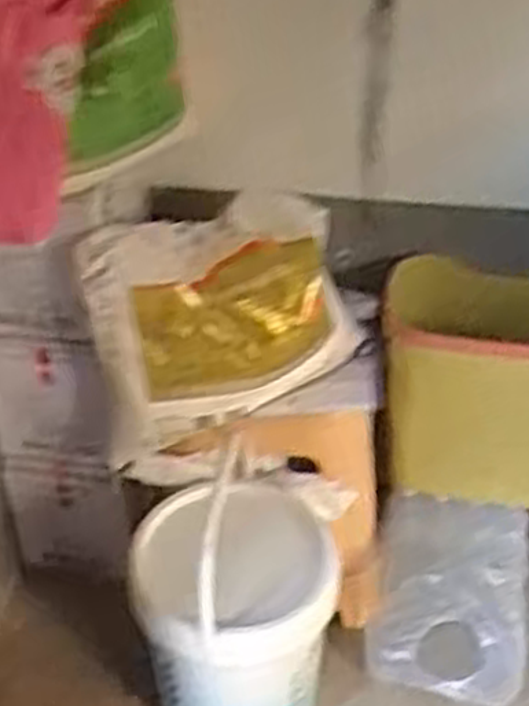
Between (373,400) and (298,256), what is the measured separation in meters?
0.240

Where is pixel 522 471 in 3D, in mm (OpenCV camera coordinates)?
(415, 193, 1750)

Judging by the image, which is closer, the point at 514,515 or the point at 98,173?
the point at 98,173

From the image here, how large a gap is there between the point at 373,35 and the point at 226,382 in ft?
1.902

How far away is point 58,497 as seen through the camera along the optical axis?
1863 mm

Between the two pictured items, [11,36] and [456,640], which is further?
[456,640]

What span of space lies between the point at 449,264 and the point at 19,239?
2.246ft

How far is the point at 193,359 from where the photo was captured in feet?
4.925

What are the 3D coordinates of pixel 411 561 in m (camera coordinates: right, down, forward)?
(0.245, 0.349, 1.793)

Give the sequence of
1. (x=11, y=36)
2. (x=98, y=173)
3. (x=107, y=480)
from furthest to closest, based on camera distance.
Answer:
1. (x=107, y=480)
2. (x=98, y=173)
3. (x=11, y=36)

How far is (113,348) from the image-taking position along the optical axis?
58.98 inches

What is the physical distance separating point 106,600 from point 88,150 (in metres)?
0.867

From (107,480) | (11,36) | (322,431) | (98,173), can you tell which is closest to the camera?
(11,36)

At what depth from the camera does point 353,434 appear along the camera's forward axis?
5.368ft

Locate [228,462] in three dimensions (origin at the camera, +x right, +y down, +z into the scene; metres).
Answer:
(-0.055, 0.168, 1.631)

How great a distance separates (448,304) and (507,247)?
0.126 m

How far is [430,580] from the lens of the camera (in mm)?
1696

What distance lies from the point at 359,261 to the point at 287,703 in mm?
711

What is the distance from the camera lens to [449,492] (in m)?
1.785

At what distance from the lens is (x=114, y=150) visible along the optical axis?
145.3 centimetres

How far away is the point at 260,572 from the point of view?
1523 millimetres

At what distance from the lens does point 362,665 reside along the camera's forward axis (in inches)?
69.46

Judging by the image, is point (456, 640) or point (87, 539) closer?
point (456, 640)
